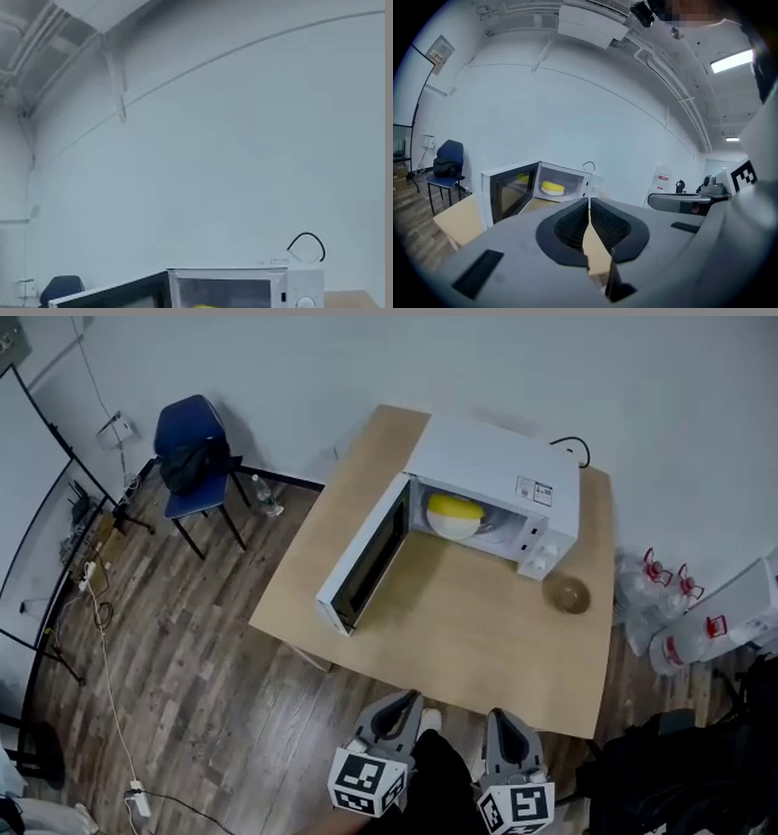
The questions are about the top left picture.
[INFO] camera proximity point [12, 99] vs point [256, 94]: Point [256, 94]
[INFO] viewer distance to point [179, 99]: 1.3 m
[INFO] nearer of point [43, 93] and point [134, 254]: Point [134, 254]
[INFO] 3D dist point [256, 94] to point [134, 254]: 1.2 m
